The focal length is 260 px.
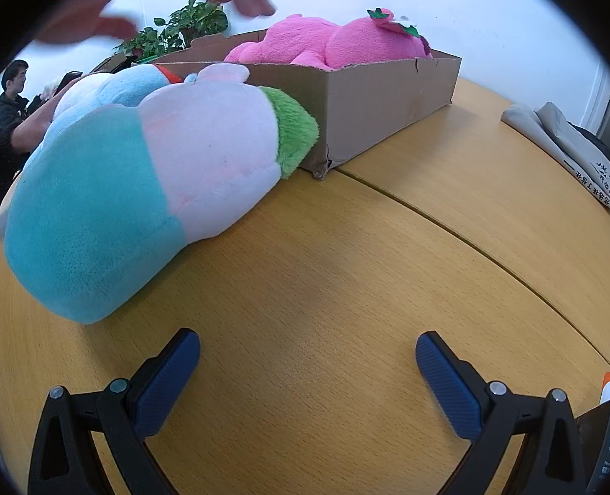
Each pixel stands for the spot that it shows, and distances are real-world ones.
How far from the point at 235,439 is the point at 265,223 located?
0.409 ft

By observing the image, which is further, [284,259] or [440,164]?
[440,164]

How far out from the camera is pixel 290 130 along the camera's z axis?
0.128 metres

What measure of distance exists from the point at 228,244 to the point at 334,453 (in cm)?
12.7

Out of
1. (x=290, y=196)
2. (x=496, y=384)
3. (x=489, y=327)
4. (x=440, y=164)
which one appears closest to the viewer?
(x=496, y=384)

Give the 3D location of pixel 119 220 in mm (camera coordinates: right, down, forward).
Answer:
(-75, -11, 84)

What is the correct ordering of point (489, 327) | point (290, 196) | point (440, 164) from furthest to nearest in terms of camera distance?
point (440, 164), point (290, 196), point (489, 327)

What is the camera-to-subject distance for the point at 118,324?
117mm

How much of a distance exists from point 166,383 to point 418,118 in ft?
1.114

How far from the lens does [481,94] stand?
456 millimetres

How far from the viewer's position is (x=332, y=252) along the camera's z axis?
5.81 inches

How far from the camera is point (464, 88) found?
456 millimetres

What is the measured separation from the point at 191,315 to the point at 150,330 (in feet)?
0.088

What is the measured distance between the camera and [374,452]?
0.081m

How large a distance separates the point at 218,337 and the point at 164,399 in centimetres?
4.8

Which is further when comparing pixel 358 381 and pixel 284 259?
pixel 284 259

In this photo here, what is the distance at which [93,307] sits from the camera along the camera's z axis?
8.5 cm

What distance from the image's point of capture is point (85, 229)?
72mm

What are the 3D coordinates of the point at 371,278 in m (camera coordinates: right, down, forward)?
(0.036, 0.017, 0.136)

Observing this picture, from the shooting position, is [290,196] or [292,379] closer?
[292,379]

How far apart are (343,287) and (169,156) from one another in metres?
0.106

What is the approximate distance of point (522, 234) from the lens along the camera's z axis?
15.8 centimetres

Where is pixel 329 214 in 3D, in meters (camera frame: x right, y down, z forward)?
(0.016, -0.022, 0.167)
